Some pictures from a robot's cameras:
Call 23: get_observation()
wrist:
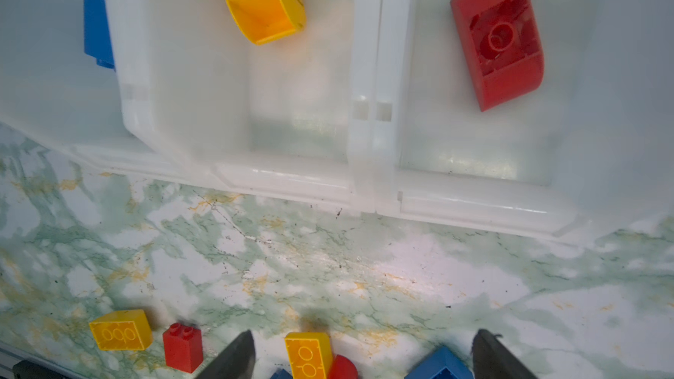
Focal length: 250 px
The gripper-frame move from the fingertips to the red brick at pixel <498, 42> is 8 centimetres to the right, 10 centimetres up and 10 centimetres forward.
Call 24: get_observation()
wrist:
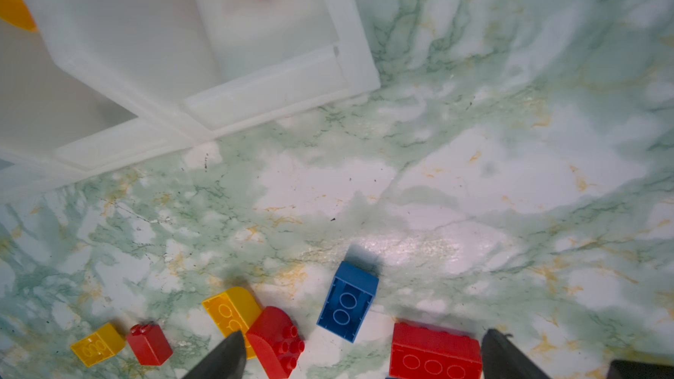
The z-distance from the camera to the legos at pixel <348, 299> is 19 centimetres.
